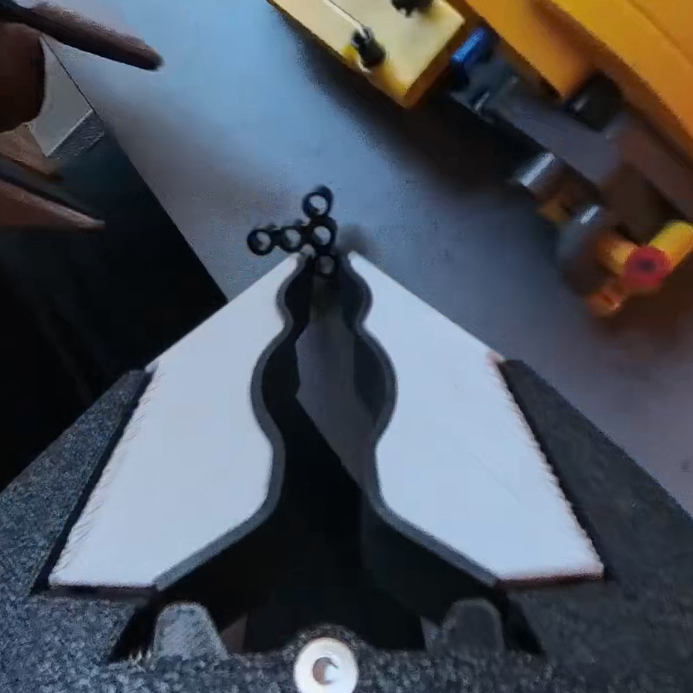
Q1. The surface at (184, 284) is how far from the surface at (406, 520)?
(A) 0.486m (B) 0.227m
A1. (B) 0.227m

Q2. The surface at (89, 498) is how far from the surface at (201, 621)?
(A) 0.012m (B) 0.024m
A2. (B) 0.024m

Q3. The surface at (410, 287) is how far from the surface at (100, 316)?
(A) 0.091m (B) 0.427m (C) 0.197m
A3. (C) 0.197m

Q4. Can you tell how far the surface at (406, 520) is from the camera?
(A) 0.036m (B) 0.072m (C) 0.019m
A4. (B) 0.072m

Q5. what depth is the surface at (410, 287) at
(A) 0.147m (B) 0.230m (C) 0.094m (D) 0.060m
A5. (A) 0.147m

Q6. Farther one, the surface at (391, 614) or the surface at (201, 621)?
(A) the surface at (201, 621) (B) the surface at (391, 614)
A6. (B) the surface at (391, 614)

